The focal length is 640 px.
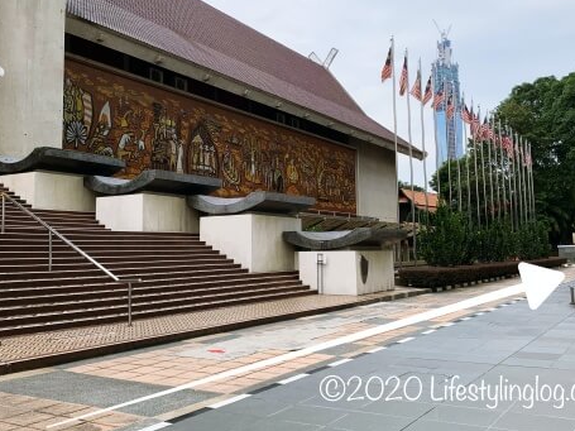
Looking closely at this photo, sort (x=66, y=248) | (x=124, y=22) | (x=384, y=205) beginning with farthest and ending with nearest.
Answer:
(x=384, y=205)
(x=124, y=22)
(x=66, y=248)

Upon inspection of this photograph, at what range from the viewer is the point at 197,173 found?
79.1ft

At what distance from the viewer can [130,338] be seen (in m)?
8.65

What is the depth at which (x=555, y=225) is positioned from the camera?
44.9 m

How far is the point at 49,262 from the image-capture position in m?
11.1

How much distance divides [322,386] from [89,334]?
4.34 meters

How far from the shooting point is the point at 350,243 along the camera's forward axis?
15.9 meters

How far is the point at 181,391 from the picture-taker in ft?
19.7

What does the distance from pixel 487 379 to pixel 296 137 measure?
2542 cm

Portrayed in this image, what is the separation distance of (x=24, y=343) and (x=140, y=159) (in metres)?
14.0

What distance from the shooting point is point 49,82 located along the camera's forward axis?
19114 millimetres

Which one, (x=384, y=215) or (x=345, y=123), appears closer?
(x=345, y=123)

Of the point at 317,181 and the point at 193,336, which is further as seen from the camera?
the point at 317,181

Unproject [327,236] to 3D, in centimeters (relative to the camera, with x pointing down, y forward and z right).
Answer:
(56, 1667, 105)

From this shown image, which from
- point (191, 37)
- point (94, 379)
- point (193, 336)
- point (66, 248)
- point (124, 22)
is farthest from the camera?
point (191, 37)

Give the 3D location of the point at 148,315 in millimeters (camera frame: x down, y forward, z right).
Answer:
(1719, 11016, -2400)

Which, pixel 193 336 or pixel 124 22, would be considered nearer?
pixel 193 336

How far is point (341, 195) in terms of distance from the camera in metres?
35.3

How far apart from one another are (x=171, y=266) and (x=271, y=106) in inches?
620

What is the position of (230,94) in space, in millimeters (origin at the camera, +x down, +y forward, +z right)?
(-5102, 26546, -2392)

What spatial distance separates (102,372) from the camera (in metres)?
7.01

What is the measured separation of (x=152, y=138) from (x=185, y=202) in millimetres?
5255

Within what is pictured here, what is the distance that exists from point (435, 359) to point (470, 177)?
113ft
